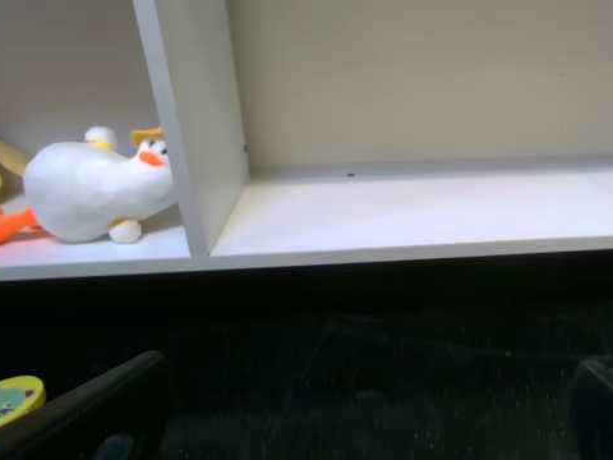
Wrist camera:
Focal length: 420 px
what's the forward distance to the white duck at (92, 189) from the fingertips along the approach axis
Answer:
20.3 centimetres
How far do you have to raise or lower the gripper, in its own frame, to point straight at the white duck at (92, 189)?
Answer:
Down 4.0 centimetres
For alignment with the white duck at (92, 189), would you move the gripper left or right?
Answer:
Left
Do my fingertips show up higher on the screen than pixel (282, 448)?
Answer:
Yes
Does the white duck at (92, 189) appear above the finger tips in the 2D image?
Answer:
Yes
